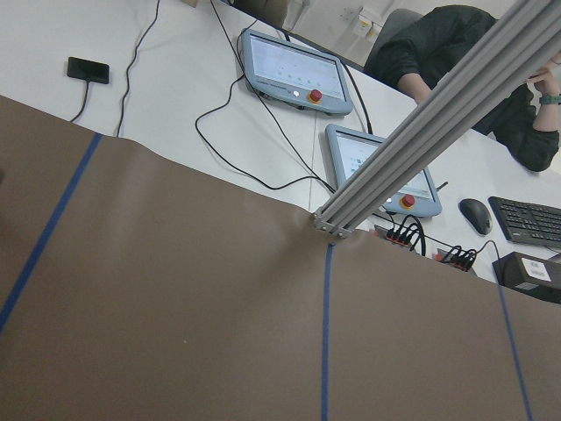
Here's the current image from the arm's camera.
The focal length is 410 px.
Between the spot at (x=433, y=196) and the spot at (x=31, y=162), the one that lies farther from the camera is the spot at (x=433, y=196).
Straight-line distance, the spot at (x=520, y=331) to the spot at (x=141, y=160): 767 millimeters.
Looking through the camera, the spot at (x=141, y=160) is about 618 millimeters away.
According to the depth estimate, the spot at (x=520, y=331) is 792 millimeters from the camera.
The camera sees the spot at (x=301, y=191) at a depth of 889 millimeters.
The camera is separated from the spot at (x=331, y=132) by 987 millimeters.
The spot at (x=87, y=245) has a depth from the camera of 521 millimeters.
